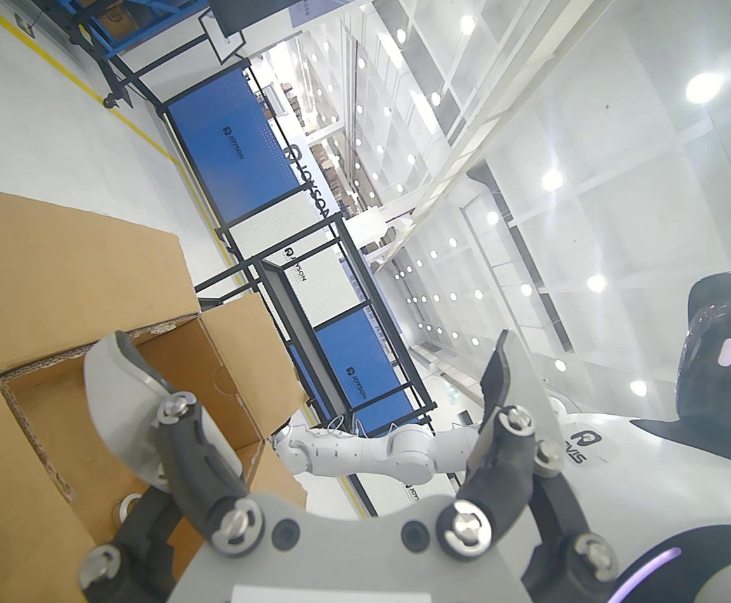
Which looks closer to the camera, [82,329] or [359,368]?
[82,329]

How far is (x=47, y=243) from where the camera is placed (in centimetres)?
21.3

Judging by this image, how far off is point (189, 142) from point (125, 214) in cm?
180.7

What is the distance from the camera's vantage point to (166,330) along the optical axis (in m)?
0.36

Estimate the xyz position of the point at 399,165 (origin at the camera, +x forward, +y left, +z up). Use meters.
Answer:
(6.988, -0.758, 3.048)

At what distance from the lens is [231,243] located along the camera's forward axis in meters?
3.13

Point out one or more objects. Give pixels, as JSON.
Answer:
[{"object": "box", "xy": [57, 411]}]

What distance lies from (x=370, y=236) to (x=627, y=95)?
460.0 centimetres

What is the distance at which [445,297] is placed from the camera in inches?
297.96

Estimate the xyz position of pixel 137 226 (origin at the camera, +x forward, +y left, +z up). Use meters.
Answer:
(0.339, 0.264, 0.088)

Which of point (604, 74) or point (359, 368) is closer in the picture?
point (359, 368)

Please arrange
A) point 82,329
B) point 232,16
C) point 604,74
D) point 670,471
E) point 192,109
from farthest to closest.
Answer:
1. point 604,74
2. point 192,109
3. point 232,16
4. point 670,471
5. point 82,329

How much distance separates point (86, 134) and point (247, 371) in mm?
2212

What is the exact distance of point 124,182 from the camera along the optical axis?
6.186 feet

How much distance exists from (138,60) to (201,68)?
0.58m

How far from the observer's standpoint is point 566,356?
618.2 cm

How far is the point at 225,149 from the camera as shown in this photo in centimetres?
313.5

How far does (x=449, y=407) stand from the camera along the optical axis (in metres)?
6.65
